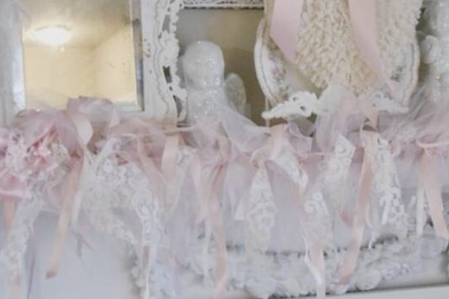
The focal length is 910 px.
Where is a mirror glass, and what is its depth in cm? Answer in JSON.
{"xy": [79, 32], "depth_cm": 141.5}
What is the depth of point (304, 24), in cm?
143.6
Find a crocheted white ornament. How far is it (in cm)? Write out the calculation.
Position in the image: (335, 24)
Edge pixels: (265, 36), (419, 7)
Span in pixels = √((419 − 265)² + (36 − 7)²) = 157 px
Actual span ≈ 25.2 cm
Distance from the camera = focal length × actual span / span in pixels = 910 × 25.2 / 157 = 146.1 cm
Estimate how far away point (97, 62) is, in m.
1.433
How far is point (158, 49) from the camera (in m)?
1.431
